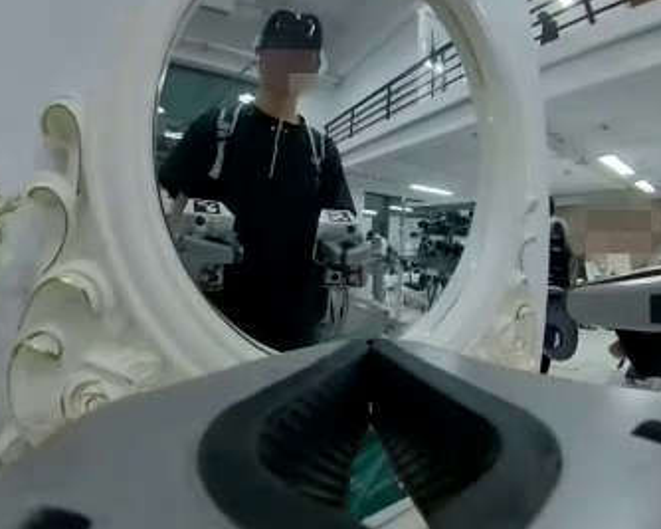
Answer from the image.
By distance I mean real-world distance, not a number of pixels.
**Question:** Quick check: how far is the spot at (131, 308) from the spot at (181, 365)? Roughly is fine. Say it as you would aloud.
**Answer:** Six centimetres.

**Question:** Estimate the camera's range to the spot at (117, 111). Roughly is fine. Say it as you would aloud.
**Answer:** Nineteen centimetres.

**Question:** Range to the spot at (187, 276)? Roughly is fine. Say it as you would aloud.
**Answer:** Twenty-four centimetres.

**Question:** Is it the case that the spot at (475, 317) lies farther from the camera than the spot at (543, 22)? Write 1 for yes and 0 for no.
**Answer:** 0

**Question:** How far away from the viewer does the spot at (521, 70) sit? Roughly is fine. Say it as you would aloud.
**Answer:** Forty-four centimetres.

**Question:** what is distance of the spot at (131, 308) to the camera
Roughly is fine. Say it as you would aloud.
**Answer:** Twenty-two centimetres.

